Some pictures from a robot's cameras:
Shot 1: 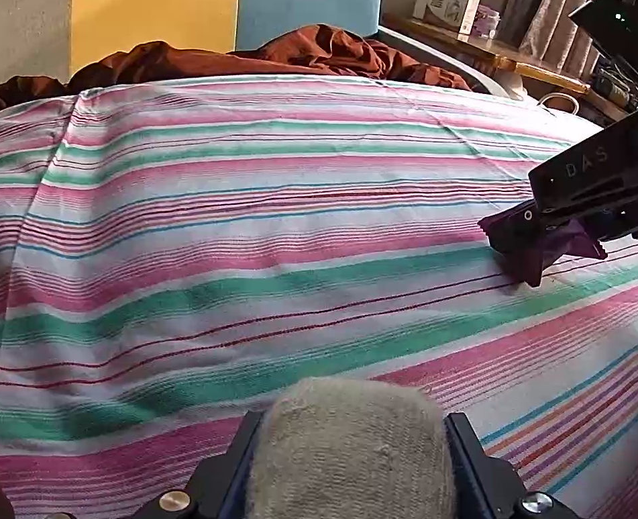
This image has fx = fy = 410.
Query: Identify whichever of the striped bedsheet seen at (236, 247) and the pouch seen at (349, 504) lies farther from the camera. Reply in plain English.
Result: The striped bedsheet is farther.
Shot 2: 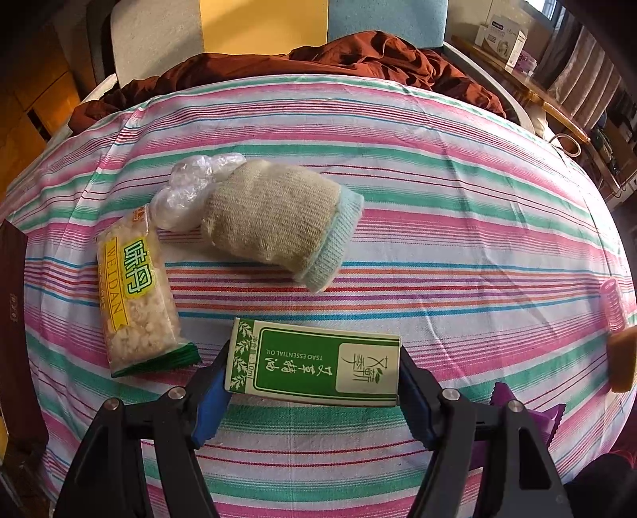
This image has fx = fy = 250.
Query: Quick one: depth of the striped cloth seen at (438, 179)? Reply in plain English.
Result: 16.5 cm or so.
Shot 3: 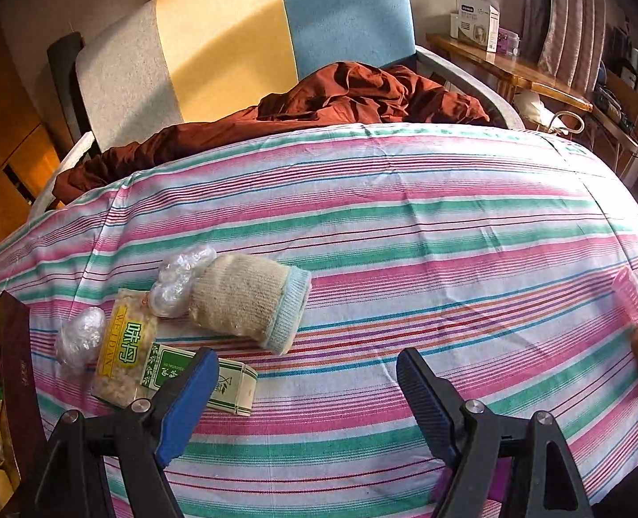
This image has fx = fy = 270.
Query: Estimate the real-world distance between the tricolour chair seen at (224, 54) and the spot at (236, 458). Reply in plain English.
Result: It comes to 86.8 cm.
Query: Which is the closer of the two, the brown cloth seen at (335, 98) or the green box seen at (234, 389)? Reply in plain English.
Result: The green box is nearer.
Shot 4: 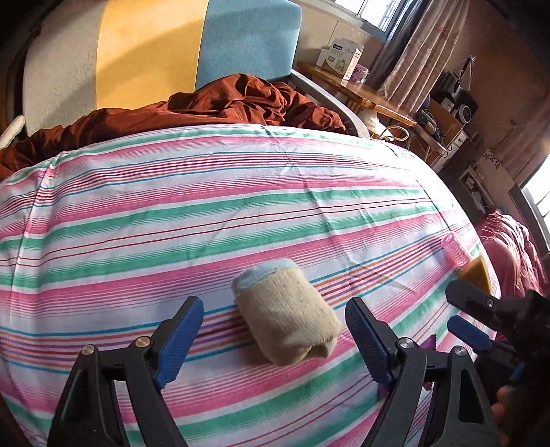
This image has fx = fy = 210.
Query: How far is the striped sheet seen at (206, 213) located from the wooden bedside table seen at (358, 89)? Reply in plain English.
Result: Straight line: 93.9 cm.
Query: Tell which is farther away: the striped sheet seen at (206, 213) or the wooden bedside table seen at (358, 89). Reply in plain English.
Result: I think the wooden bedside table.
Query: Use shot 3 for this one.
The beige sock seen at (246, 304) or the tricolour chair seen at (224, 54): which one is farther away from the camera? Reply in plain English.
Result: The tricolour chair is further away.
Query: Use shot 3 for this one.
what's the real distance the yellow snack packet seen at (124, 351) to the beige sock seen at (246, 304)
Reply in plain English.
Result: It's about 10.6 cm.
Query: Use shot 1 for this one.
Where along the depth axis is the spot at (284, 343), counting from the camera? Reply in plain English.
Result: About 15.4 cm from the camera.
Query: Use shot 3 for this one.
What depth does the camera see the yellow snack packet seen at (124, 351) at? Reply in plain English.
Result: Roughly 15.2 cm from the viewpoint.
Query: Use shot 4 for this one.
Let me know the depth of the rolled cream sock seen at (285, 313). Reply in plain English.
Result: It's roughly 12.0 cm from the lens.
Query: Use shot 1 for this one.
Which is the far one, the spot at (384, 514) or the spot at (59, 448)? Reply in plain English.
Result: It's the spot at (59, 448).
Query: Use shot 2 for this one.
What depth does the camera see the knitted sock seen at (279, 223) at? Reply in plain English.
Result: Somewhere near 10.2 cm.
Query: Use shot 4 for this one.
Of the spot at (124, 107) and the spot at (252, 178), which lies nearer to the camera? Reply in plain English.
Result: The spot at (252, 178) is nearer the lens.
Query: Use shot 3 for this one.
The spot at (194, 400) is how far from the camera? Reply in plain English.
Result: 8.1 cm, roughly.
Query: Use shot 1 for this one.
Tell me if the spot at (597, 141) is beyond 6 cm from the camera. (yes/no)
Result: yes
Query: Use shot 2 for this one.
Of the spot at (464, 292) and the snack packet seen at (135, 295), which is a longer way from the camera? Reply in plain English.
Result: My answer is the spot at (464, 292).
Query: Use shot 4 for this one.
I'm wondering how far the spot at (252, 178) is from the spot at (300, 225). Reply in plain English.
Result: roughly 7.7 cm
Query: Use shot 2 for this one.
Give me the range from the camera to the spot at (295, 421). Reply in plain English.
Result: It's 10.5 cm away.
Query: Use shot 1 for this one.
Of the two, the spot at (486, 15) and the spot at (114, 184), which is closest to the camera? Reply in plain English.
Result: Should be the spot at (114, 184).
